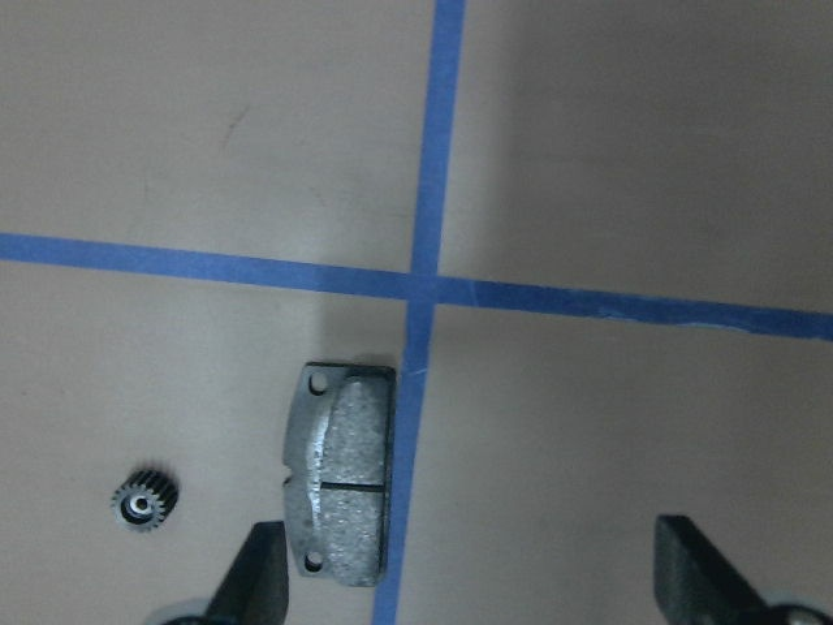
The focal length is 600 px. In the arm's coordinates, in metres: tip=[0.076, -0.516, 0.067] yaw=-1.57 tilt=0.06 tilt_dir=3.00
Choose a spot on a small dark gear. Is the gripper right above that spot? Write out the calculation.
Small dark gear: at (143, 501)
Spot straight below the gripper: (455, 431)
Error right in the image ≈ -0.123 m
Error up in the image ≈ -0.027 m
Image right, in the arm's axes = (cos(yaw), sin(yaw)) = (cos(-1.57), sin(-1.57)) = (0.001, -1.000)
Image up, in the arm's axes = (-sin(yaw), cos(yaw)) = (1.000, 0.001)
Move = error right × image right + error up × image up = -0.123 × (0.001, -1.000) + (-0.027) × (1.000, 0.001) = (-0.027, 0.123) m
New position = tip + move = (0.076, -0.516) + (-0.027, 0.123) = (0.049, -0.393) m
Length of the move = √((-0.027)² + 0.123²) = 0.126 m
Lined up (within 0.02 m)? 0.126 ≥ 0.02, so no
